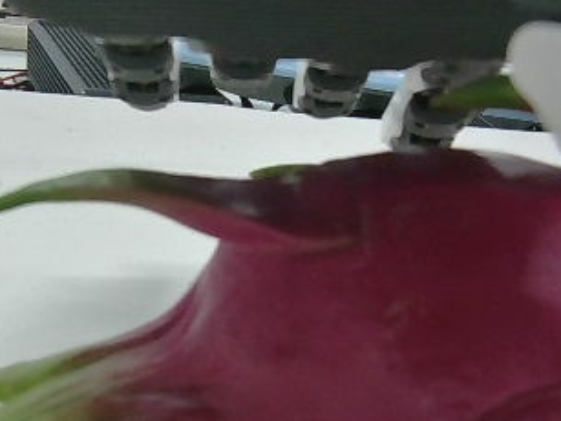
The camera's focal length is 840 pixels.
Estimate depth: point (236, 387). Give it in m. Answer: 0.135 m
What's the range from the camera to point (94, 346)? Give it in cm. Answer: 15.7 cm
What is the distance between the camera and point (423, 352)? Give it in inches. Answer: 4.9 in
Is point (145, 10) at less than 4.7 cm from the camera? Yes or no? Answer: no
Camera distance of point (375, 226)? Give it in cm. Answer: 11.7 cm
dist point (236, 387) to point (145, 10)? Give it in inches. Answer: 2.5 in
